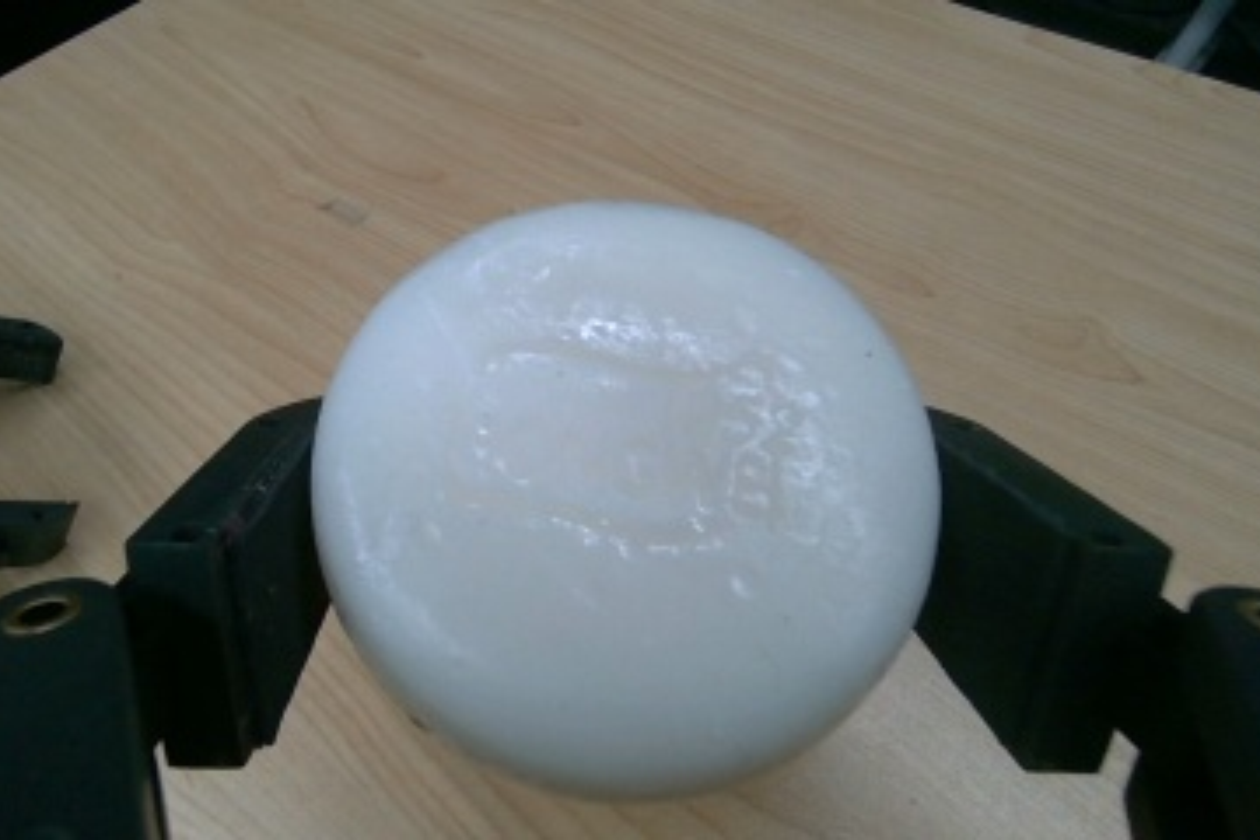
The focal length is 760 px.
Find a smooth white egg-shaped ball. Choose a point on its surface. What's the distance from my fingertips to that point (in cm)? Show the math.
Where the fingertips would meet: pixel (601, 464), depth ≈ 11.2 cm
Smooth white egg-shaped ball: pixel (628, 474), depth ≈ 7.2 cm
Ahead = object depth − fingertip depth = 7.2 − 11.2 = -4.0 cm
Right of the fingertips ≈ -0.1 cm
Down from the fingertips ≈ -0.1 cm
Straight-line distance = √(ahead² + right² + down²) = √((-4.0)² + (-0.1)² + (-0.1)²) = 4.0 cm
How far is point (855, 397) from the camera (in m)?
0.075
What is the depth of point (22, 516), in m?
0.215
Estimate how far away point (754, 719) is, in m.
0.067
